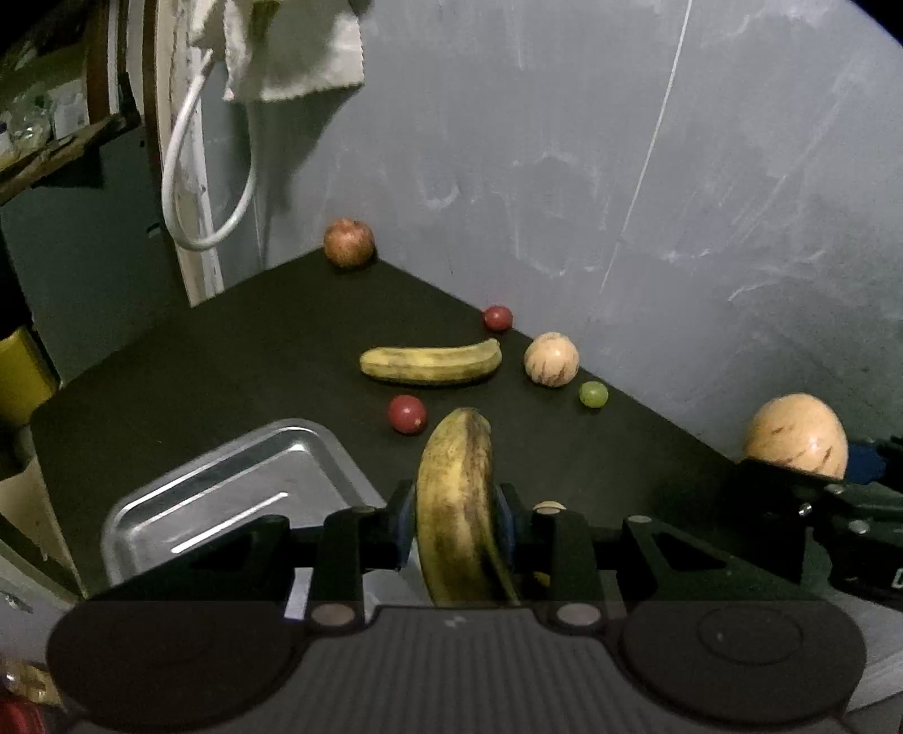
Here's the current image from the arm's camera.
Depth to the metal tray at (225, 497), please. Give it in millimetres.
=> 268 mm.
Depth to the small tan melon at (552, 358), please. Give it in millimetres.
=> 374 mm.
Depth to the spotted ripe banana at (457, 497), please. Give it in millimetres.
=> 145 mm.
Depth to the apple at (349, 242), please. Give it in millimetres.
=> 462 mm.
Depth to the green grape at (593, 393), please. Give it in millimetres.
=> 378 mm.
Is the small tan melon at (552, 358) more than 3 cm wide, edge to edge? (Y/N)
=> Y.
